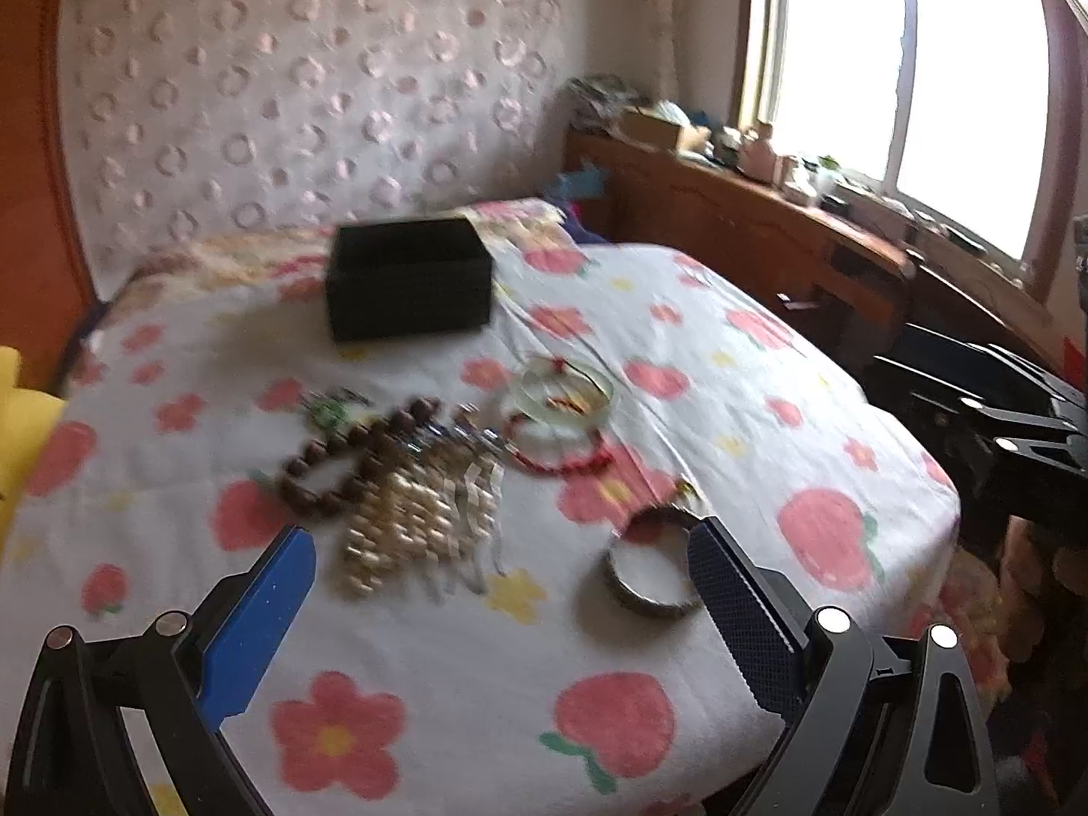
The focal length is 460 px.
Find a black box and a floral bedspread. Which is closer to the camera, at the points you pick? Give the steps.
Black box: pixel (405, 276), depth ≈ 31.4 cm
Floral bedspread: pixel (525, 718), depth ≈ 14.3 cm
Depths: 14.3 < 31.4
Closer: floral bedspread
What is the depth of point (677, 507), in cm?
22.2
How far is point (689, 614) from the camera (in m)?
0.18
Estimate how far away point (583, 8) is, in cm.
168.2
